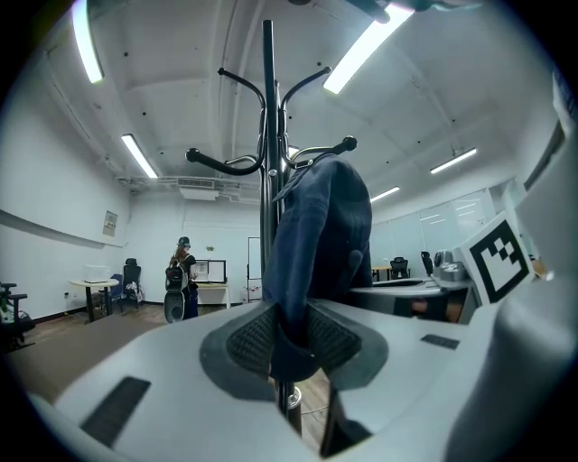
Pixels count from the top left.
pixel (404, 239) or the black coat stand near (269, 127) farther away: Pixel (404, 239).
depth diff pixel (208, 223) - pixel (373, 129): 1.07 m.
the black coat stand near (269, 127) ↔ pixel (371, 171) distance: 4.60 m.
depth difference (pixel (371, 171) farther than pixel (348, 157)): 0.49 m.
